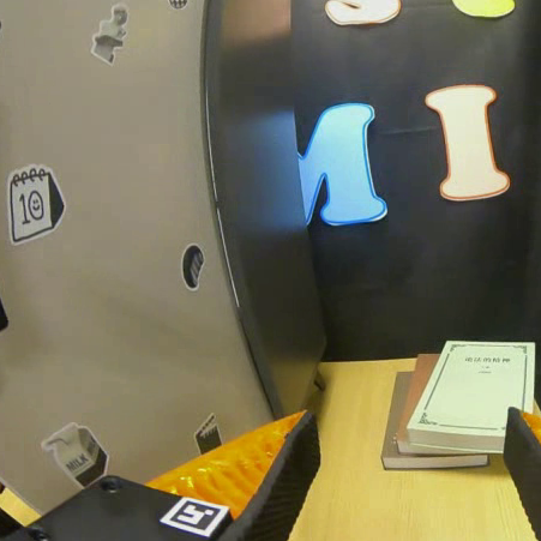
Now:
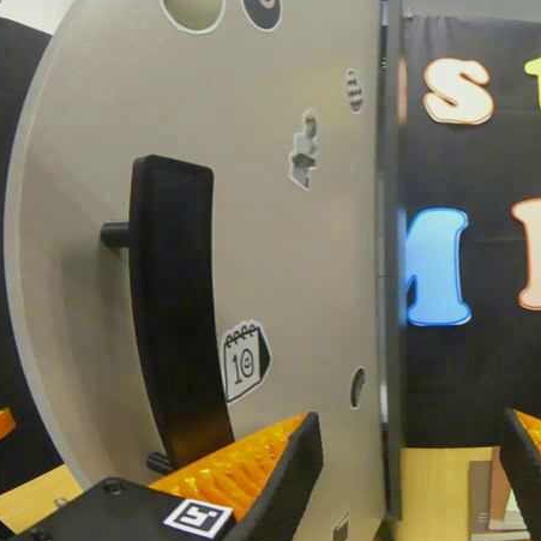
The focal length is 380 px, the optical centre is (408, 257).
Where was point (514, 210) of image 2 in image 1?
[426, 99]
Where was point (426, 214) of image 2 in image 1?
[332, 110]
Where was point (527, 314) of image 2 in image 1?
[450, 206]
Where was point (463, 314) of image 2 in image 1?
[379, 209]
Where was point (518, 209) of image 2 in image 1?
[431, 98]
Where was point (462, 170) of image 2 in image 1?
[368, 66]
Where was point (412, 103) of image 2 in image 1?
[315, 13]
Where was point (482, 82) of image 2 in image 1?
out of view
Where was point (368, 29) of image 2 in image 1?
out of view
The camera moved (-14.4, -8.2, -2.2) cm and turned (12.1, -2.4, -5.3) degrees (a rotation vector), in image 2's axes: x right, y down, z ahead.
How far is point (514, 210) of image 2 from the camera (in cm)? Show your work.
In image 1: (426, 99)
Lens distortion: too large to triangulate
Depth: about 85.1 cm
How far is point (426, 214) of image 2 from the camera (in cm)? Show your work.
In image 1: (332, 110)
Lens distortion: too large to triangulate
Depth: about 84.1 cm
